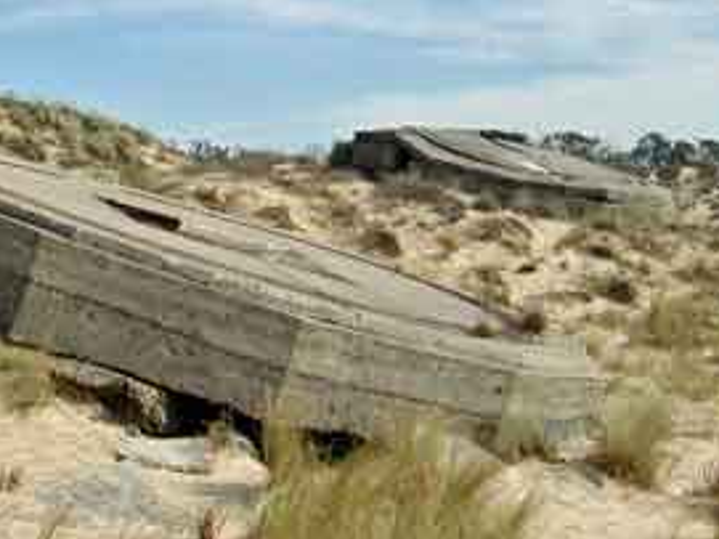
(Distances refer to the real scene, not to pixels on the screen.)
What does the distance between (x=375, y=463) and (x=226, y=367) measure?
1.11 metres

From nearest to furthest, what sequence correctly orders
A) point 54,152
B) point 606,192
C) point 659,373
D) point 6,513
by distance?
1. point 6,513
2. point 659,373
3. point 54,152
4. point 606,192

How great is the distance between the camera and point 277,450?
619cm

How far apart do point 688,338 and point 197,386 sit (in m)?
6.35

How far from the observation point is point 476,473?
5.85m

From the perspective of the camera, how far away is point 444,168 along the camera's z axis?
17.0m

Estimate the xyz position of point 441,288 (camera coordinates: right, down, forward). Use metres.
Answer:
(0.58, 0.13, 9.40)

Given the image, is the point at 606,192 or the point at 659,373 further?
the point at 606,192

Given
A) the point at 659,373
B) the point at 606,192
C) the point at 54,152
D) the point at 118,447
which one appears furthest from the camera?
the point at 606,192

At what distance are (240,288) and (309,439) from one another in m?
0.82

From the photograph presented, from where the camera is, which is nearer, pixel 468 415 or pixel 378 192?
pixel 468 415

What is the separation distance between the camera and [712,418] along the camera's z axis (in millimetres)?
8830

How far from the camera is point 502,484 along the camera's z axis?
6.67 m

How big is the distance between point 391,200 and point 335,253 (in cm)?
558

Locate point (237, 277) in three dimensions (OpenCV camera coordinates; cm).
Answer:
(-63, 4, 685)

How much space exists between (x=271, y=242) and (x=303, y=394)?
291 cm

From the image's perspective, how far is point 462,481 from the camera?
5715 mm

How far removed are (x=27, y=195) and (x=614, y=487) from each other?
146 inches

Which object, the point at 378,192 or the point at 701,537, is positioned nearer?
the point at 701,537

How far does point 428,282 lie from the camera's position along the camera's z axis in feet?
31.2

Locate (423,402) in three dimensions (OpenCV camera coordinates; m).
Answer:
(0.33, 0.68, 6.81)

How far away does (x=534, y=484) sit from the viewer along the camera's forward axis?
6639 mm

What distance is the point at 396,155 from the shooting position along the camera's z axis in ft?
58.0
